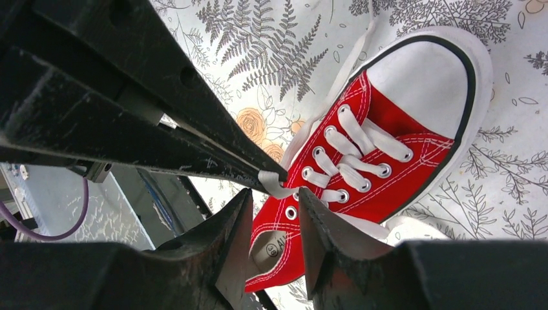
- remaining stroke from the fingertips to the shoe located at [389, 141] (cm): 4
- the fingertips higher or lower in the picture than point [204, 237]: higher
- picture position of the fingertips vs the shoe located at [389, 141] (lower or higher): lower
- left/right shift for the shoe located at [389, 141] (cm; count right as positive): 7
